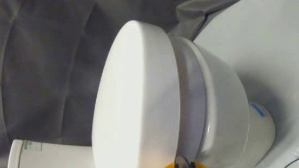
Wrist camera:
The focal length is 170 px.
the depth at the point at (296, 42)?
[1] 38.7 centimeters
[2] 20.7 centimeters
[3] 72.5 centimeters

[1]

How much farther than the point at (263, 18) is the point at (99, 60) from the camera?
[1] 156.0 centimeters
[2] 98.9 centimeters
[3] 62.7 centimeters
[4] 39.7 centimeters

[4]

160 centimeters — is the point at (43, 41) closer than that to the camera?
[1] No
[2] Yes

[2]

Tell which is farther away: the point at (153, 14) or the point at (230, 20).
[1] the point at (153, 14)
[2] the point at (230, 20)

[1]

